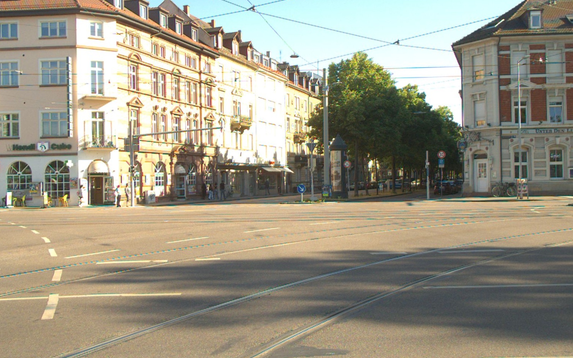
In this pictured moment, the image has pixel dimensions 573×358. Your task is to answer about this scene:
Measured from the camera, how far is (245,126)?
71525 millimetres

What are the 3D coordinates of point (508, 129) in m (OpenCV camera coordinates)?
(16.06, -3.37, 44.61)

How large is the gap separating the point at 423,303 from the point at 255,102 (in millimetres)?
69329

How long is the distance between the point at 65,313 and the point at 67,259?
208 inches

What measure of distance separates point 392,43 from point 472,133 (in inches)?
1196

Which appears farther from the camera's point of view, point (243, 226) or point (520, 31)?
point (520, 31)

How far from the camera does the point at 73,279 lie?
371 inches

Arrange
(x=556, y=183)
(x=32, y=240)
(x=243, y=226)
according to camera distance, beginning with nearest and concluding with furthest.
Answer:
(x=32, y=240) → (x=243, y=226) → (x=556, y=183)

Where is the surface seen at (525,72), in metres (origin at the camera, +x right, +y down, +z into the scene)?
(17.49, -7.44, 45.22)

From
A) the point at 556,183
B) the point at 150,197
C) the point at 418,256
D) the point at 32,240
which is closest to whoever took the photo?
the point at 418,256

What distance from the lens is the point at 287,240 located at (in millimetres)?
14558

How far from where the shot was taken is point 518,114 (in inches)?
2003

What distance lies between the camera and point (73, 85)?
46.5 meters

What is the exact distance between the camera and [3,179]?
1844 inches

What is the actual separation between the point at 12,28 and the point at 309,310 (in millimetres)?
47150

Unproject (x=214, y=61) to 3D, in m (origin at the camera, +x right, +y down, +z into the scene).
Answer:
(-7.74, -11.98, 64.91)

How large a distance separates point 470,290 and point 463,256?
10.6 feet

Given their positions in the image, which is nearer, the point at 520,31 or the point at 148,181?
the point at 520,31

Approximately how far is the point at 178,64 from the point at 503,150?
30.2m

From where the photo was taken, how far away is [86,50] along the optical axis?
46598 mm

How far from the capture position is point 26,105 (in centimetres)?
4671

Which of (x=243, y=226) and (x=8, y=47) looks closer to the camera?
(x=243, y=226)

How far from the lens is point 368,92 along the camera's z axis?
5808cm
